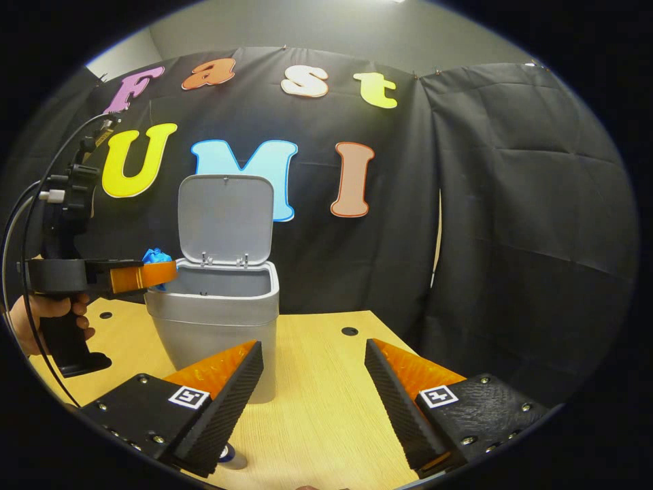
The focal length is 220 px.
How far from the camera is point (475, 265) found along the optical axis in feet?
1.984

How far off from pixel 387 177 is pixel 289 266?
20.01 inches

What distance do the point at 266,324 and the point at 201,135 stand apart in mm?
664

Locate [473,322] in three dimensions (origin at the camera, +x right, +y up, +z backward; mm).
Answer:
(522, -303, -588)

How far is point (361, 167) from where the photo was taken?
0.707 meters

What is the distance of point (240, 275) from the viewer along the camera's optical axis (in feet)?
1.391

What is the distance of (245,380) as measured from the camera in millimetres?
94

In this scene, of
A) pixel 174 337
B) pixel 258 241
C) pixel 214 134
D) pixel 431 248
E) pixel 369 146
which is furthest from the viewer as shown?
pixel 431 248

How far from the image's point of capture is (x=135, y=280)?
0.519 feet

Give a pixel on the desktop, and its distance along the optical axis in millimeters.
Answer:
[319, 408], 285 millimeters

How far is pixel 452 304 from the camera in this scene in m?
0.670

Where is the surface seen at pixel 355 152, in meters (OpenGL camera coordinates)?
(0.103, 0.365, -0.686)

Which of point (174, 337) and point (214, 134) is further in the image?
point (214, 134)

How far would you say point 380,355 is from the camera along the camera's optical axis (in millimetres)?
117

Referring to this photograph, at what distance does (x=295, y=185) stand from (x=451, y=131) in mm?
660

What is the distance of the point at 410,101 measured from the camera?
0.717 meters

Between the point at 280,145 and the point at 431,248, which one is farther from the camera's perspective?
the point at 431,248

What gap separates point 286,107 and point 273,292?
0.692m
